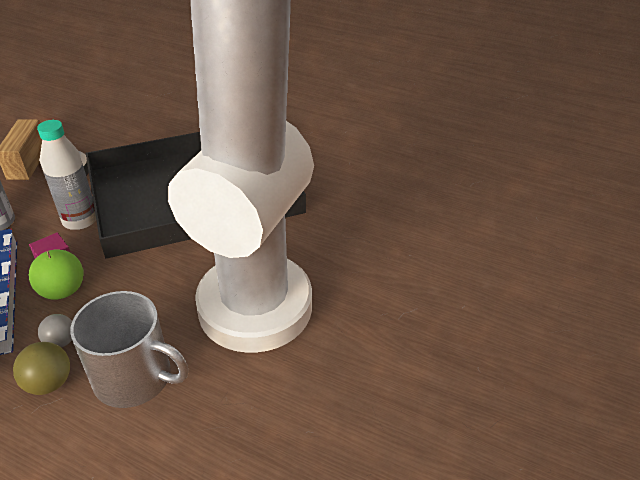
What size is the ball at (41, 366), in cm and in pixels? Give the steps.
Actual span ~ 5.4 cm
Edge pixels: (41, 342), (41, 394)
Apparent span = 394 - 342 = 52 px
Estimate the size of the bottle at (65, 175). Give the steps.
Actual span ~ 15.9 cm
Edge pixels: (47, 120), (83, 227)
Apparent span = sqrt((83 - 47)**2 + (227 - 120)**2) = 113 px
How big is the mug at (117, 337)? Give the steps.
Actual span ~ 12.4 cm
Edge pixels: (95, 298), (151, 398)
Apparent span = sqrt((151 - 95)**2 + (398 - 298)**2) = 115 px
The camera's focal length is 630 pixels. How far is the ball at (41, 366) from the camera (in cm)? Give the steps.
Distance from the camera = focal length * actual span / apparent span = 630 * 5.4 / 52 = 65.4 cm
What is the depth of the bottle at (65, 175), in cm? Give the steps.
Distance from the camera = focal length * actual span / apparent span = 630 * 15.9 / 113 = 88.6 cm
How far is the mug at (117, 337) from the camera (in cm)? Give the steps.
Distance from the camera = focal length * actual span / apparent span = 630 * 12.4 / 115 = 67.9 cm
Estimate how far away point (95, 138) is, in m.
1.07
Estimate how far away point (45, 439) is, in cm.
64.8
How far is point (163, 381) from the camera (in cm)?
69.1
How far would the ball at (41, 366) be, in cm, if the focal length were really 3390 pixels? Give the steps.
Distance from the camera = focal length * actual span / apparent span = 3390 * 5.4 / 52 = 352.0 cm
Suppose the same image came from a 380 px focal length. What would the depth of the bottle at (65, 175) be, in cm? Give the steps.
Distance from the camera = focal length * actual span / apparent span = 380 * 15.9 / 113 = 53.5 cm
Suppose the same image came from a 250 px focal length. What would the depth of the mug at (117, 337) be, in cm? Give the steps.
Distance from the camera = focal length * actual span / apparent span = 250 * 12.4 / 115 = 27.0 cm
